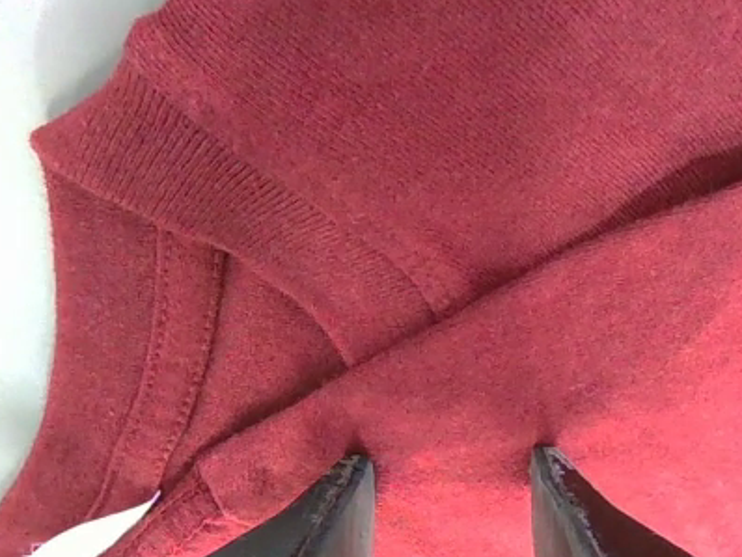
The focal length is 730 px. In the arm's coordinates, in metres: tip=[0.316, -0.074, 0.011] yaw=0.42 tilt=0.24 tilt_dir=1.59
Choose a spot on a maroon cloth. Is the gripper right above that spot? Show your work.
Maroon cloth: at (677, 258)
Spot straight below the gripper: (448, 463)
Error right in the picture ≈ 0.038 m
Error up in the picture ≈ 0.049 m
Picture right, in the arm's axes = (cos(yaw), sin(yaw)) = (cos(0.42), sin(0.42)) = (0.913, 0.408)
Picture up, in the arm's axes = (-sin(yaw), cos(yaw)) = (-0.408, 0.913)
Move = error right × picture right + error up × picture up = 0.038 × (0.913, 0.408) + 0.049 × (-0.408, 0.913) = (0.015, 0.060) m
Target = tip + move = (0.316, -0.074) + (0.015, 0.060) = (0.331, -0.014) m
Distance to move = √(0.015² + 0.060²) = 0.062 m
Lined up (within 0.02 m)? 0.062 ≥ 0.02, so no
